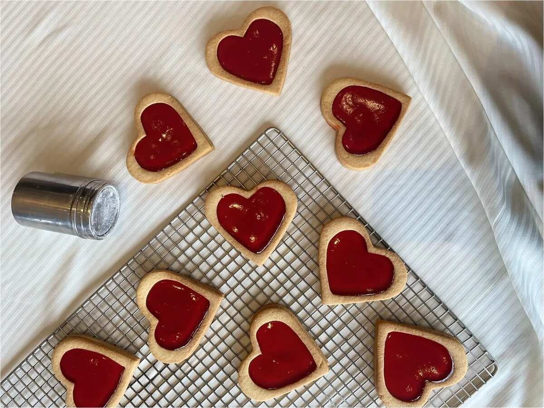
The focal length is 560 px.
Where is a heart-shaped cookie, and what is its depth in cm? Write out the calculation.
Location: (279, 356)
Endpoints: (269, 398), (289, 310)
Size in the image = √((289 − 269)² + (398 − 310)²) = 90 px
Actual size ≈ 7.7 cm
Depth = focal length × actual size / size in the image = 560 × 7.7 / 90 = 47.9 cm
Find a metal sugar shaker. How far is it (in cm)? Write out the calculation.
Location: (65, 204)
Endpoints: (11, 196), (118, 211)
Size in the image = √((118 − 11)² + (211 − 196)²) = 108 px
Actual size ≈ 8.9 cm
Depth = focal length × actual size / size in the image = 560 × 8.9 / 108 = 46.1 cm
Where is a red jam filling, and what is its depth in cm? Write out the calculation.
Location: (365, 117)
Endpoints: (363, 154), (365, 86)
Size in the image = √((365 − 363)² + (154 − 86)²) = 68 px
Actual size ≈ 5.7 cm
Depth = focal length × actual size / size in the image = 560 × 5.7 / 68 = 46.9 cm
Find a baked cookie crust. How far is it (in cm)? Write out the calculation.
Location: (255, 351)
Endpoints: (264, 400), (290, 311)
Size in the image = √((290 − 264)² + (400 − 311)²) = 93 px
Actual size ≈ 7.9 cm
Depth = focal length × actual size / size in the image = 560 × 7.9 / 93 = 47.6 cm
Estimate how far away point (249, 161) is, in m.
0.488
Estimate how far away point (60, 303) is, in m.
0.501
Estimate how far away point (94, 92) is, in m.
0.499
